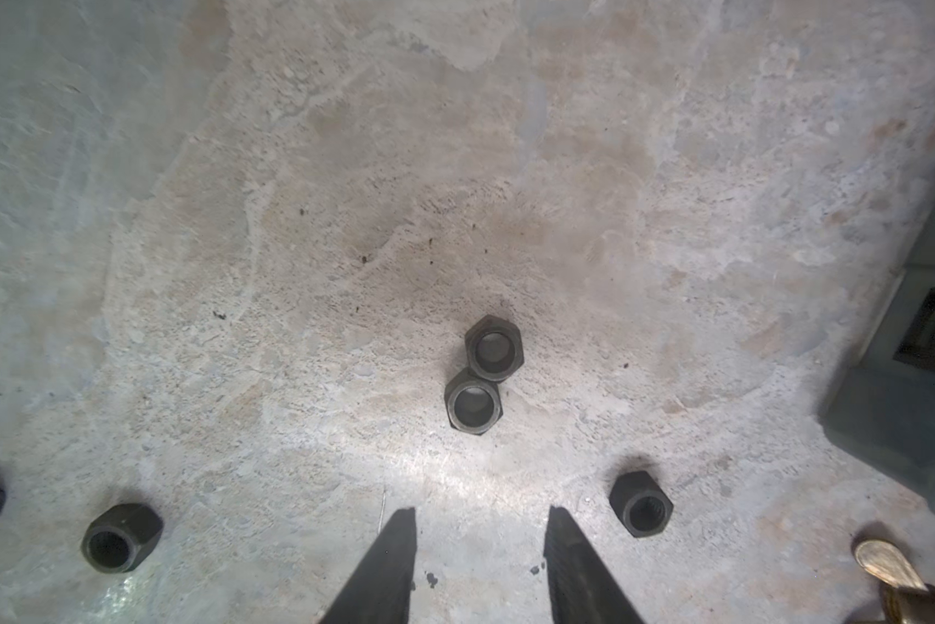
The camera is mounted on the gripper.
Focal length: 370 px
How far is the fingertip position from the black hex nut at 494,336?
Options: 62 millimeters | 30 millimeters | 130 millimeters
62 millimeters

